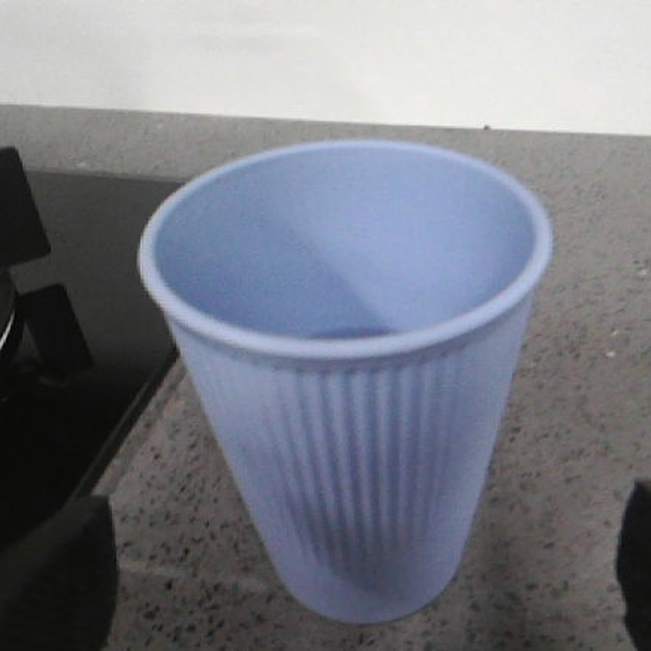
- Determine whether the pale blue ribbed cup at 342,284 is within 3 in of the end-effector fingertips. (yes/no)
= No.
